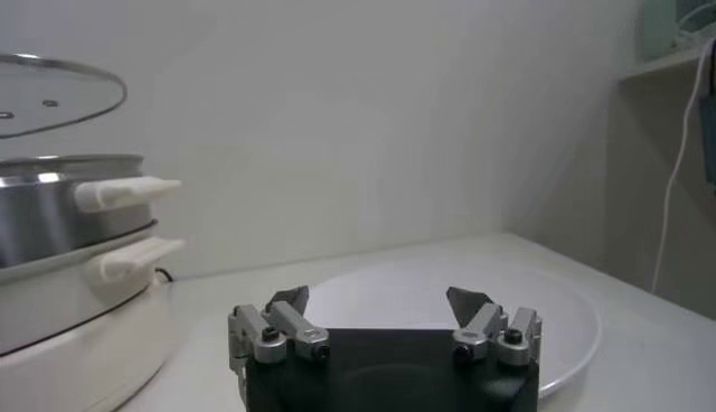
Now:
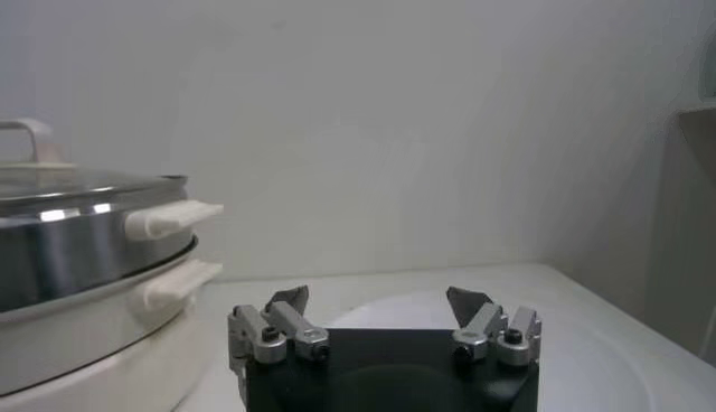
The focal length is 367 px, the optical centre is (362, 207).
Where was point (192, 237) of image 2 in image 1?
[152, 219]
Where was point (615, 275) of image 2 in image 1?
[577, 239]
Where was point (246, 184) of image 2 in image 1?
[210, 176]
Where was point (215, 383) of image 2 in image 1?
[186, 364]
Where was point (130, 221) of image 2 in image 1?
[80, 191]
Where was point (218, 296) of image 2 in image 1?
[189, 291]
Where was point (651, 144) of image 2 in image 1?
[598, 111]
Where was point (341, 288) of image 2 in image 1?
[314, 272]
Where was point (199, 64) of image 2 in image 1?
[152, 58]
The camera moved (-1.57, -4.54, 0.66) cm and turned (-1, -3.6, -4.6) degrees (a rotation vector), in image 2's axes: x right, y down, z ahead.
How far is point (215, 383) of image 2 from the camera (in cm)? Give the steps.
Match in image 1: (186, 364)
Lens distortion: small
Without the rotation = (186, 364) rotated by (1, 3.6, 4.6) degrees = (203, 339)
Shift in y = 339 - 383 = -44 px
Pixels from centre = 339 - 207 = 132 px
Depth = (focal length × move down - pixels from centre × move ahead) / shift = (367 × (-4.54) - 132 × 0.66) / (-44) = (-1666.18 - 87.12) / (-44) = -1753.3 / (-44) = 39.8 cm
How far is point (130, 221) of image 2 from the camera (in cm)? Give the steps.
Match in image 1: (80, 191)
Lens distortion: small
Without the rotation = (80, 191) rotated by (1, 3.6, 4.6) degrees = (117, 165)
Shift in y = 165 - 221 = -56 px
Pixels from centre = 165 - 207 = -42 px
Depth = (focal length × move down - pixels from centre × move ahead) / shift = (367 × (-4.54) - (-42) × 0.66) / (-56) = (-1666.18 - (-27.72)) / (-56) = -1638.46 / (-56) = 29.3 cm
